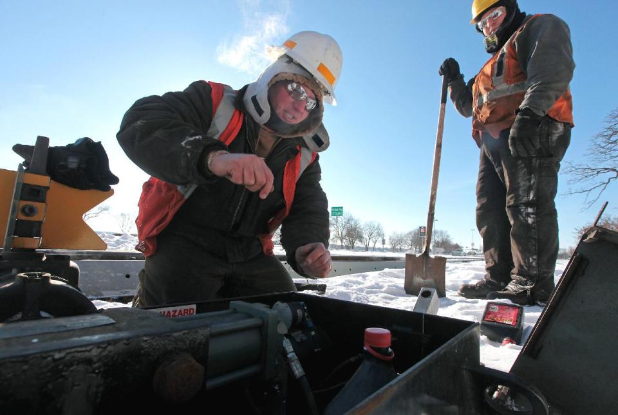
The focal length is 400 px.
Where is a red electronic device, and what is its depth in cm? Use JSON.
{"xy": [503, 322], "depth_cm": 126.3}
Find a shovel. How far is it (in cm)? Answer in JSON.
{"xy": [425, 263], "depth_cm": 234.1}
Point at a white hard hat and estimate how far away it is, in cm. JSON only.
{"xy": [317, 58], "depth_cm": 134.1}
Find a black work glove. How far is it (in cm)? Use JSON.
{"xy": [76, 164], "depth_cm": 98.2}
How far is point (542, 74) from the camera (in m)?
1.692
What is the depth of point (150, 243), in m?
1.227
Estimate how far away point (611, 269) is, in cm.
74.5
